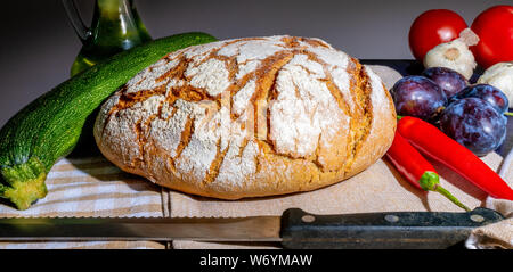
max dimension of the red tomato at pixel (433,30): 0.055 m.
distance camera to the red chili pepper at pixel (416,169): 0.457 m.
the crusty bread loaf at pixel (247,118) len: 0.187 m.
the red chili pepper at pixel (416,169)_width: 0.018 m.
approx. length of the knife handle at pixel (381,229): 0.126 m.
camera range to the crusty bread loaf at pixel (247,118): 0.432 m.
depth of the garlic bulb at pixel (452,57): 0.606 m.
